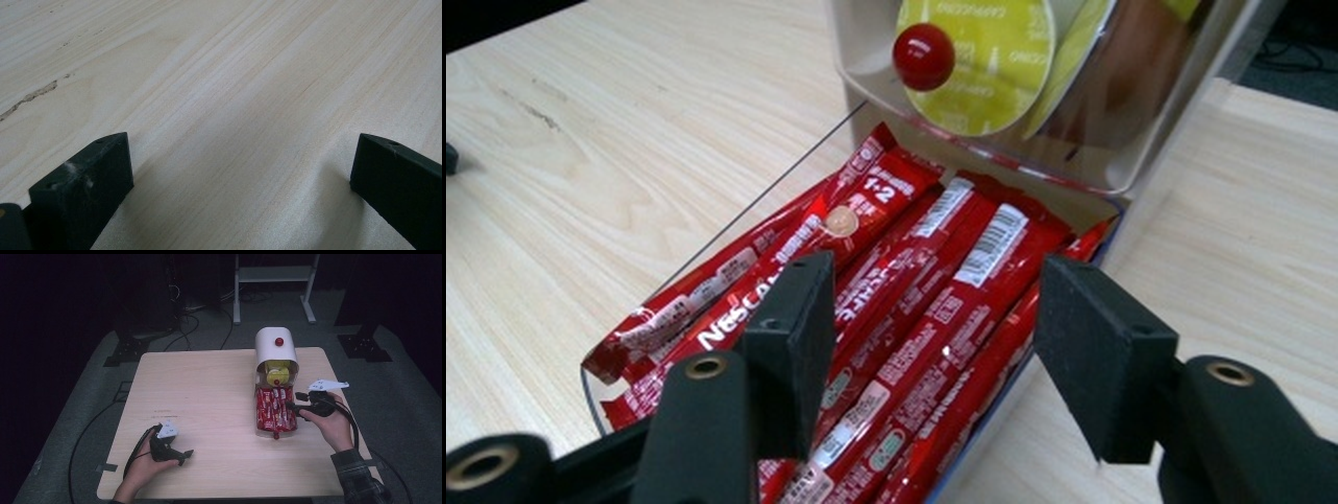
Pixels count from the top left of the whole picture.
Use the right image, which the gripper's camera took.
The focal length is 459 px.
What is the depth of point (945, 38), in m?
0.12
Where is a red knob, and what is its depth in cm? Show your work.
Pixel: (924, 55)
Edges: (900, 80), (945, 35)
Apparent size = √((945 − 900)² + (80 − 35)²) = 64 px
True size ≈ 1.6 cm
Depth = focal length × true size / apparent size = 459 × 1.6 / 64 = 11.5 cm
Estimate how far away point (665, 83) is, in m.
0.38
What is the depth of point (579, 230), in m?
0.28
